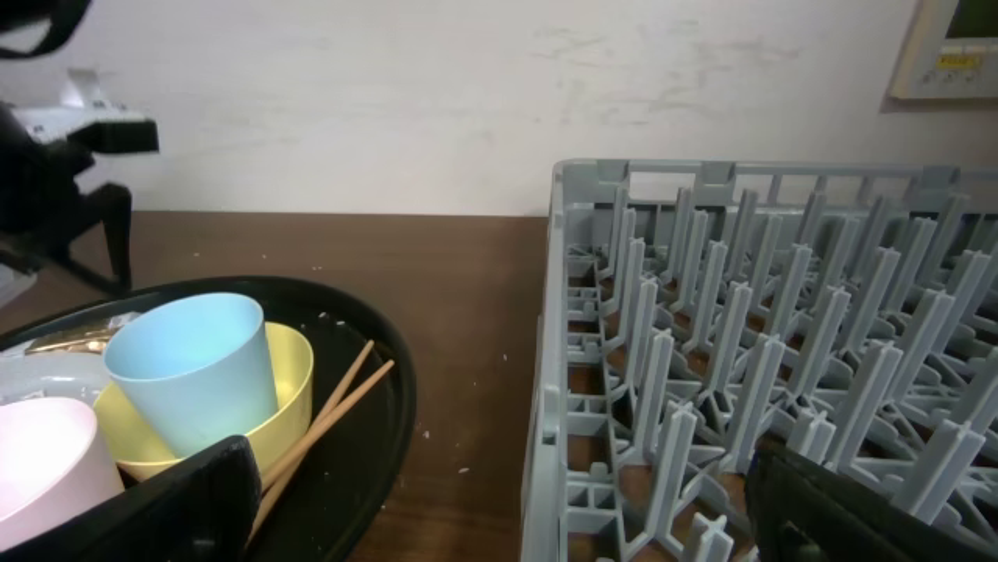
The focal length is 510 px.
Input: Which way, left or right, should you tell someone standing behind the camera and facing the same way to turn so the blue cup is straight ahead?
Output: left
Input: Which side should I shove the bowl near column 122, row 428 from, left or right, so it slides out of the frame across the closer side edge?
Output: right
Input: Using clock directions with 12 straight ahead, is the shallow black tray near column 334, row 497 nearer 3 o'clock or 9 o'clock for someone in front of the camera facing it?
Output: 3 o'clock
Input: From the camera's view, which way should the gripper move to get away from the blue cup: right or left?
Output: right
